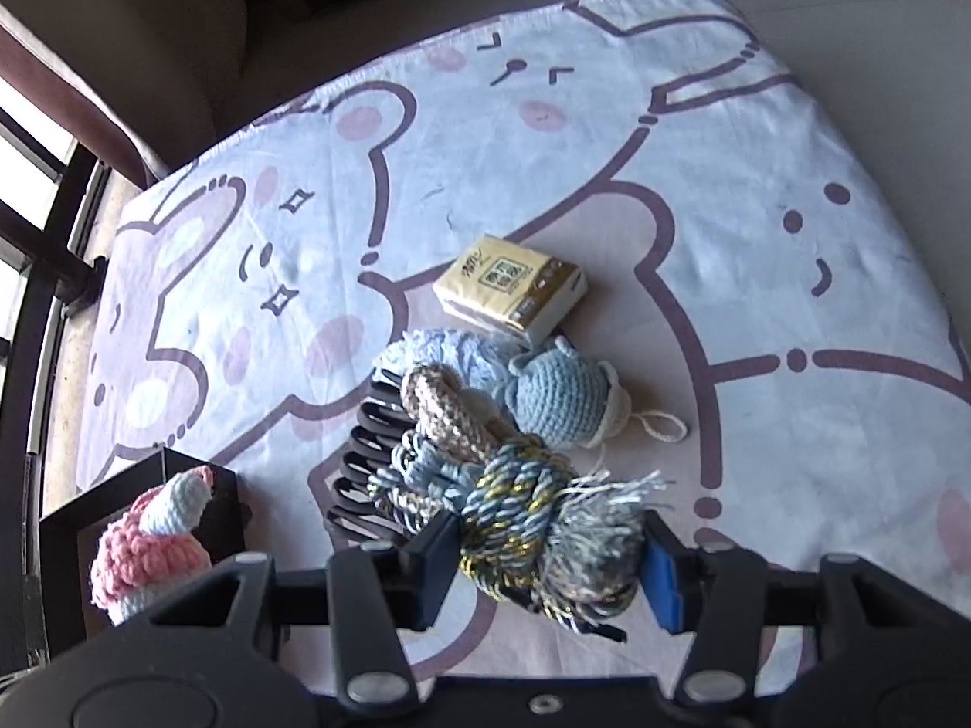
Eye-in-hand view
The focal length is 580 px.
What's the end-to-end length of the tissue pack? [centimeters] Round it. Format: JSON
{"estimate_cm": 8}

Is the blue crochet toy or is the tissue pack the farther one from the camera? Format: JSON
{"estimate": "tissue pack"}

